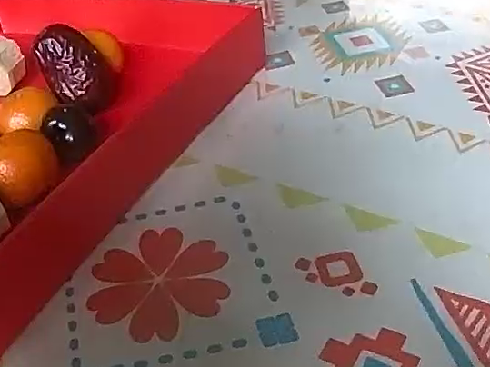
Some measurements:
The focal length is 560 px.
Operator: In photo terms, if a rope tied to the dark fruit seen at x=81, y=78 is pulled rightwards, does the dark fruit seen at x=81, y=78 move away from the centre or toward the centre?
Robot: Toward the centre.
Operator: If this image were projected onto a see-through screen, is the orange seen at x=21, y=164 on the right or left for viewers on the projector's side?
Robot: Left.
